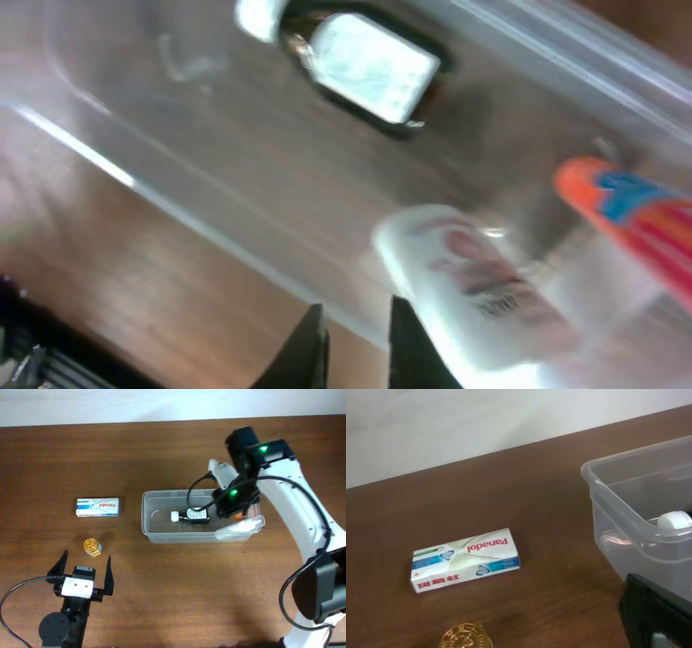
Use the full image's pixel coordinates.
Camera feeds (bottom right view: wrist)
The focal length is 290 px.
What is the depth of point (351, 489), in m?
0.632
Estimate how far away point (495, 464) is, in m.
0.591
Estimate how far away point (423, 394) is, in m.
0.569
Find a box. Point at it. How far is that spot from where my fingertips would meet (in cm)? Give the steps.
Where the fingertips would meet: pixel (481, 590), depth ≈ 9.5 cm
Box: pixel (464, 561), depth ≈ 32.5 cm
Ahead = object depth - fingertip depth = 32.5 - 9.5 = 23.0 cm
Right of the fingertips ≈ -2.1 cm
Down from the fingertips ≈ 4.8 cm
Distance = √(ahead² + right² + down²) = √(23.0² + (-2.1)² + 4.8²) = 23.6 cm
